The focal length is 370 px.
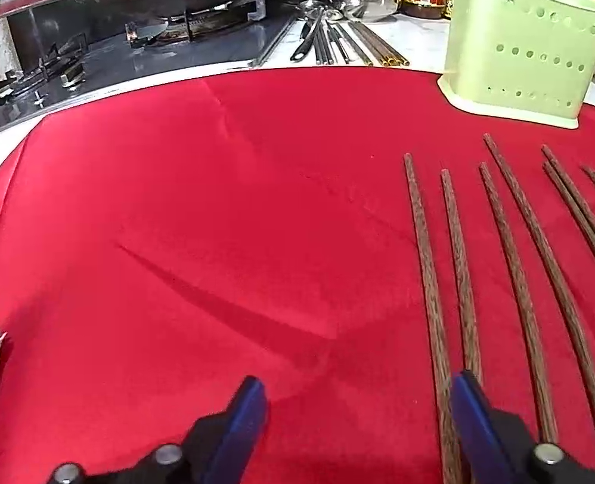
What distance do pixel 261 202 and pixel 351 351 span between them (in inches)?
4.24

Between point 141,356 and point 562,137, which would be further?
point 562,137

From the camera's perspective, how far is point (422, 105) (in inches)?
11.50

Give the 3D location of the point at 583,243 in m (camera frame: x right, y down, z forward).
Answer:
(0.171, -0.005, 0.173)

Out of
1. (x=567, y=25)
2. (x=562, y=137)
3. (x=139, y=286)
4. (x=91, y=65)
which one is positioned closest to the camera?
(x=139, y=286)

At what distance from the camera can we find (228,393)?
0.137 meters

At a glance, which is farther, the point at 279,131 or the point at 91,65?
the point at 91,65

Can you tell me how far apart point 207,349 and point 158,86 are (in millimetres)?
350

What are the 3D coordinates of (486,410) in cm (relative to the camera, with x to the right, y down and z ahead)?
(4.8, 4.3, 7.8)

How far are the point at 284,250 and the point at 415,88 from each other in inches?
9.27

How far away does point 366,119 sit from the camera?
27.7 centimetres

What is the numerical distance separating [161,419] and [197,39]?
540mm

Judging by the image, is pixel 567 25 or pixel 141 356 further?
pixel 567 25

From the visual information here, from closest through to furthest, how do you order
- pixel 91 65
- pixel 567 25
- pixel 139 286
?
pixel 139 286
pixel 567 25
pixel 91 65

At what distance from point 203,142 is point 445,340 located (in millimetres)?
223

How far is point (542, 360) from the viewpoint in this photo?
0.125 metres

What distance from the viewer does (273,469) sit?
0.376ft

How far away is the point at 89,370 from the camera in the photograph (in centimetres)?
15.0

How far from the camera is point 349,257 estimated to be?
18.0 cm

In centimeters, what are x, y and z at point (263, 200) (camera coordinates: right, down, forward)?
(-2.0, -2.4, 21.6)

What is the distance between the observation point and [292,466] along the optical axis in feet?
0.377

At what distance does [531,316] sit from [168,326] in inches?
6.67

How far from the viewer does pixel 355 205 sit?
0.206m
